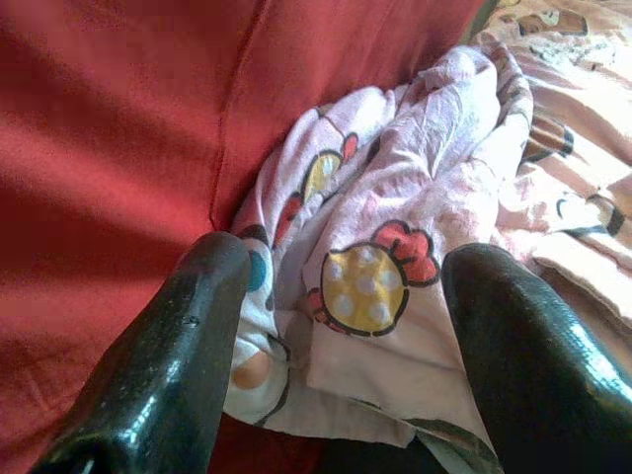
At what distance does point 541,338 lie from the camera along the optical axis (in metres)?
0.064

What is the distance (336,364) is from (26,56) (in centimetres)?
22.9

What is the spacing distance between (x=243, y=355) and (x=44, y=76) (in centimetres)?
19.3

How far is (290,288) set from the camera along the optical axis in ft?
0.960

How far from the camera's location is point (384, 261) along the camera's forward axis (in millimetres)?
275

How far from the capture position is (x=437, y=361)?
0.261 meters

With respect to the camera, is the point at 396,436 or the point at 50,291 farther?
the point at 396,436

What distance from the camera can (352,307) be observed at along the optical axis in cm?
26.7

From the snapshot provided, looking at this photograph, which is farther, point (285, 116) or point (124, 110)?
point (285, 116)

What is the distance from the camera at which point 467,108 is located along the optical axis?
37.7cm

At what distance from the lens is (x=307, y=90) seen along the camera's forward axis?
1.055 feet

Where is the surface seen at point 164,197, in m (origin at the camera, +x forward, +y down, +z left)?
(0.199, -0.020, 0.075)

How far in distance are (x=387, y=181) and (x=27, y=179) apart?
0.837 feet

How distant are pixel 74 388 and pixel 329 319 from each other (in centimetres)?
15.0

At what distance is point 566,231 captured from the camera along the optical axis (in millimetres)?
284

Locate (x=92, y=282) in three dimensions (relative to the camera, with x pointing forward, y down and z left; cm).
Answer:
(18.0, 2.1, 10.1)

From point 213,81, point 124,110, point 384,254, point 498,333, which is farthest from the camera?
point 384,254

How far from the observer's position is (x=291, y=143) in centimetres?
31.6

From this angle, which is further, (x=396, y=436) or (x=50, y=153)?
(x=396, y=436)

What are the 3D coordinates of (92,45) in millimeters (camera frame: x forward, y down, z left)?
(118, -57, 66)

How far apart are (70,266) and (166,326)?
0.124m

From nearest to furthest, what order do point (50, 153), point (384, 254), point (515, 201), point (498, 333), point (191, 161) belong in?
point (498, 333)
point (50, 153)
point (191, 161)
point (384, 254)
point (515, 201)

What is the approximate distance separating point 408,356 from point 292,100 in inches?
8.05
